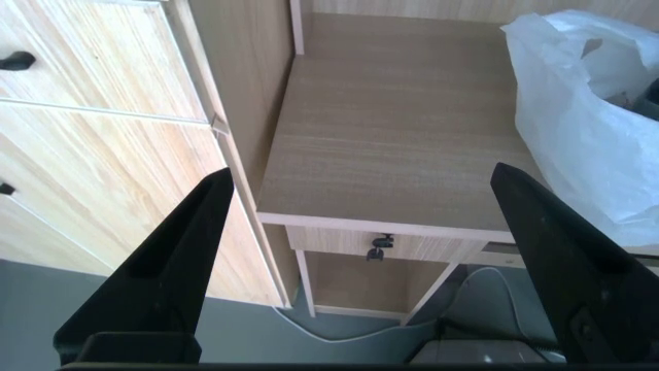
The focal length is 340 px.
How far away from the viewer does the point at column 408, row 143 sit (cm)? ~50.3 cm
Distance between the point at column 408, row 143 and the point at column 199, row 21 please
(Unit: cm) ~32.0 cm
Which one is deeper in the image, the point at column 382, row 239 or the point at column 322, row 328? the point at column 322, row 328
